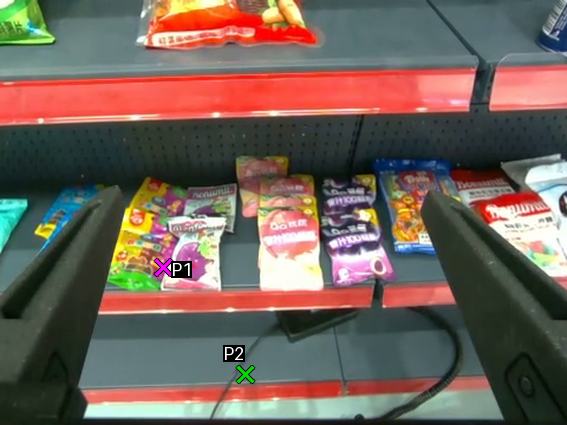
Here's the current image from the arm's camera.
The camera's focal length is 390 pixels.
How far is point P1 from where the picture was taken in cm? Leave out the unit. 69.3
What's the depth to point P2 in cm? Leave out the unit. 96.4
